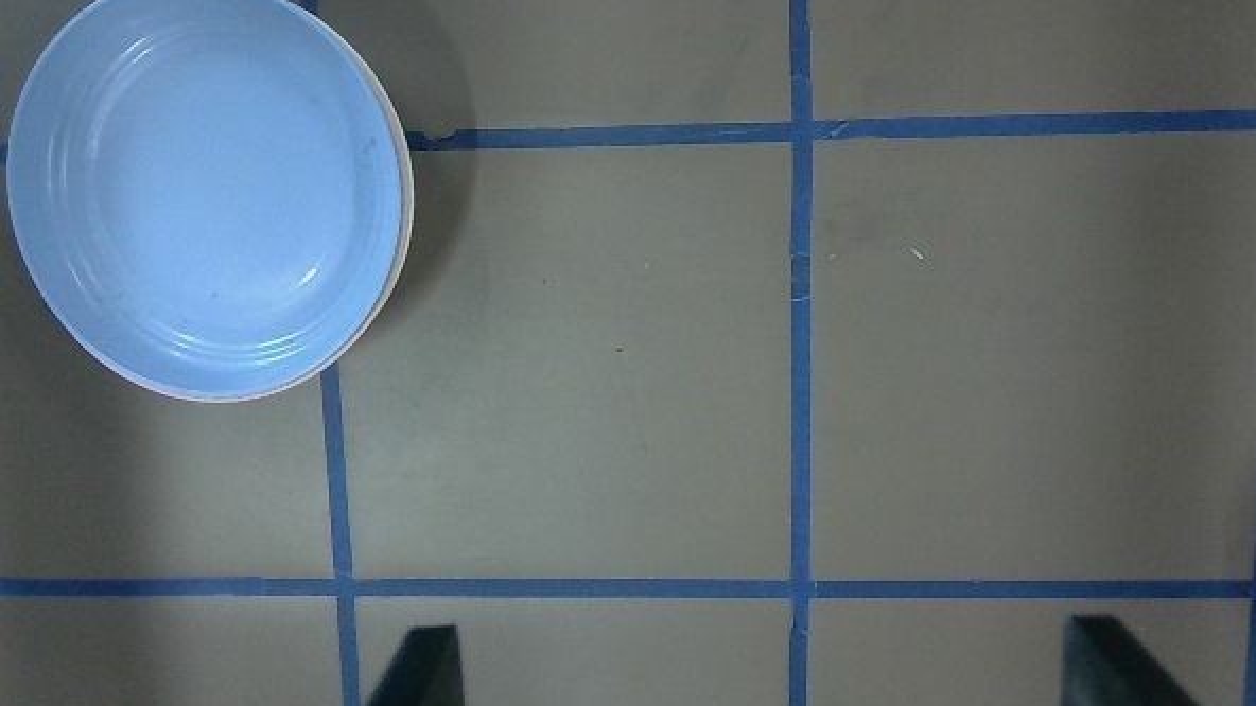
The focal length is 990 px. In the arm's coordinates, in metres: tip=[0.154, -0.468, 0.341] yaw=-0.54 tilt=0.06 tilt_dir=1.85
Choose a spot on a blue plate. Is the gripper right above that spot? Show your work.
Blue plate: at (208, 162)
Where the gripper would land: (740, 355)
Offset right in the image ~ -0.267 m
Offset up in the image ~ 0.102 m
Image right, in the arm's axes = (cos(yaw), sin(yaw)) = (cos(-0.54), sin(-0.54)) = (0.858, -0.514)
Image up, in the arm's axes = (-sin(yaw), cos(yaw)) = (0.514, 0.858)
Move = offset right * image right + offset up * image up = -0.267 * (0.858, -0.514) + 0.102 * (0.514, 0.858) = (-0.177, 0.225) m
New position = tip + move = (0.154, -0.468) + (-0.177, 0.225) = (-0.023, -0.243) m
Distance to move = sqrt((-0.177)**2 + 0.225**2) = 0.286 m
Lined up (within 0.02 m)? 0.286 >= 0.02, so no
